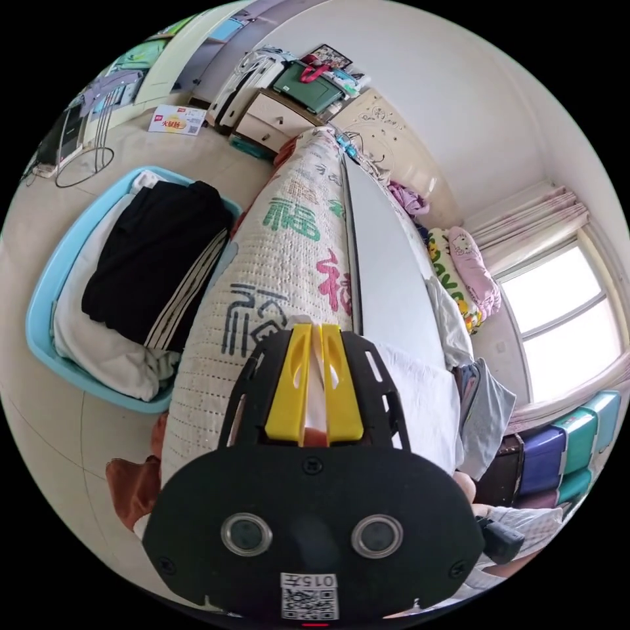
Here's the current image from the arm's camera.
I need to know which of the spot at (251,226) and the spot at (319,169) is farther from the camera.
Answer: The spot at (319,169)
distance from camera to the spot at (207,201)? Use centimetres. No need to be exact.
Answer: 43 centimetres
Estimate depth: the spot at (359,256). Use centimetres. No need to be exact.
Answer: 39 centimetres
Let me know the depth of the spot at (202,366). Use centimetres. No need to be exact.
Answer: 16 centimetres
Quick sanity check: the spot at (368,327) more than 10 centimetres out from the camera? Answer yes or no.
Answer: Yes
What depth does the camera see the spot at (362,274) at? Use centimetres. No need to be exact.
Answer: 36 centimetres
